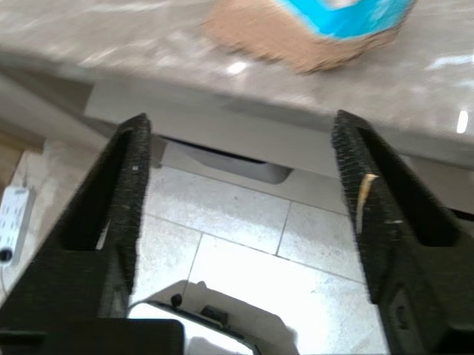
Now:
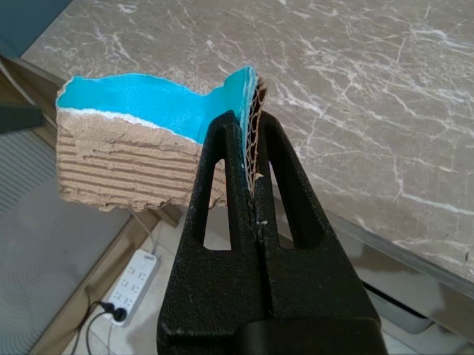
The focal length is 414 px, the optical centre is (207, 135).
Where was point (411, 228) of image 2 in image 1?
[100, 41]
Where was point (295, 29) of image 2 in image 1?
out of view
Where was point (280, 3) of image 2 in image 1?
out of view
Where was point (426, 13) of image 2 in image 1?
out of view
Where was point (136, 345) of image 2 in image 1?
hidden
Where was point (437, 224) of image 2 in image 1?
[125, 28]
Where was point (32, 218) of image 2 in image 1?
out of view
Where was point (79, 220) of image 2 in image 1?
out of view
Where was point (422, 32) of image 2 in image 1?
out of view
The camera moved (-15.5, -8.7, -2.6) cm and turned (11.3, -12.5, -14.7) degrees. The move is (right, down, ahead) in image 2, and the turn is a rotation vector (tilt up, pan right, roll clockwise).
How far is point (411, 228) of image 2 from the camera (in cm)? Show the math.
Match in image 1: (100, 41)
Lens distortion: small
Corrected for the turn = (100, 41) rotated by (-11.3, 12.5, 14.7) degrees = (209, 114)
Disparity in x = 209 - 411 = -202 px
Pixels from centre = 209 - 207 = 2 px
Depth = (focal length * move right - pixels from centre * move ahead) / disparity = (414 * (-15.5) - 2 * (-2.6)) / (-202) = (-6417 - (-5.2)) / (-202) = -6411.8 / (-202) = 31.7 cm
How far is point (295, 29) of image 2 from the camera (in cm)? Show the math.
Match in image 1: out of view, so can't triangulate
Depth by eye ~ 46.6 cm
